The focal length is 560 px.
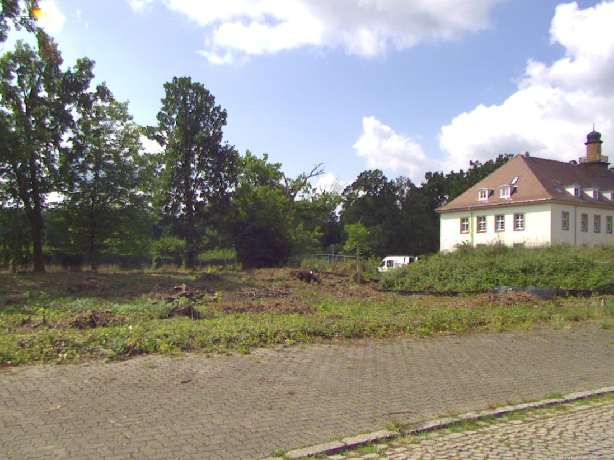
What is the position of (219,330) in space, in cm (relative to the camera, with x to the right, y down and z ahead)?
(-164, 180, 1023)

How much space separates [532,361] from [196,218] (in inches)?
2150

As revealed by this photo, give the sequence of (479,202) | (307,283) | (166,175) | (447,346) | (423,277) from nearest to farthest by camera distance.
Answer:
(447,346)
(307,283)
(423,277)
(166,175)
(479,202)

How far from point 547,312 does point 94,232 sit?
39.2 meters

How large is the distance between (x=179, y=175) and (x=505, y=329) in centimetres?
5057

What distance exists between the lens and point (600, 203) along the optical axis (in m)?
77.4

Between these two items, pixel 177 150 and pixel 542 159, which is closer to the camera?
pixel 177 150

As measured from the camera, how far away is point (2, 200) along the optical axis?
42305 millimetres

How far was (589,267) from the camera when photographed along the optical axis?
1181 inches

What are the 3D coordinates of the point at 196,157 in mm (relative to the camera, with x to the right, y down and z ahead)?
(-13196, -8393, 65523)

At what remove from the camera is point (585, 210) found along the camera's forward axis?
76208 millimetres

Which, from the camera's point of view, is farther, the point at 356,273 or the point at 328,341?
the point at 356,273

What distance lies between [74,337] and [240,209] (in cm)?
5892

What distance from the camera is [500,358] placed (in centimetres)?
960

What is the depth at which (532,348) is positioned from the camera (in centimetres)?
1096

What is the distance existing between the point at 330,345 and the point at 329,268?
40.7 metres

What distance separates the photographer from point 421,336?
11973mm

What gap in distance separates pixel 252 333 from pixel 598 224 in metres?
77.4

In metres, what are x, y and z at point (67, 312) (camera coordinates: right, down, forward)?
(-6.03, 1.99, 13.22)

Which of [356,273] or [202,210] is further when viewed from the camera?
[202,210]

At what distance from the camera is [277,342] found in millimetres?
10390

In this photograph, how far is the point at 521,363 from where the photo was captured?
9.22 metres

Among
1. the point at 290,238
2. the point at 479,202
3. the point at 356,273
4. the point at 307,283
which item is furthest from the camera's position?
the point at 479,202
